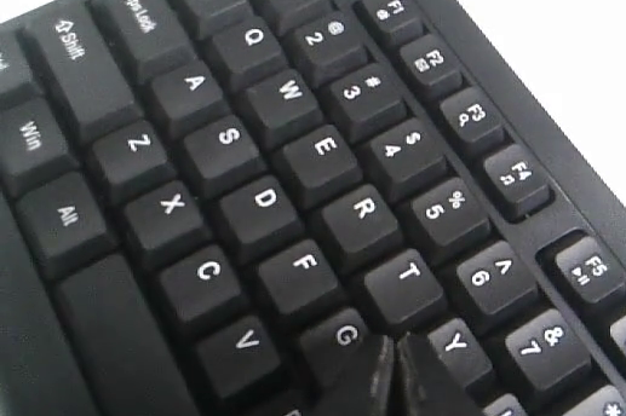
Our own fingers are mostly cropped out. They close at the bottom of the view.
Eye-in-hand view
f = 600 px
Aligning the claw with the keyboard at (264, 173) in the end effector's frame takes 3.1 centimeters left and 3.9 centimeters up.
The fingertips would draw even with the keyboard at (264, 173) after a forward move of 4.1 centimeters.
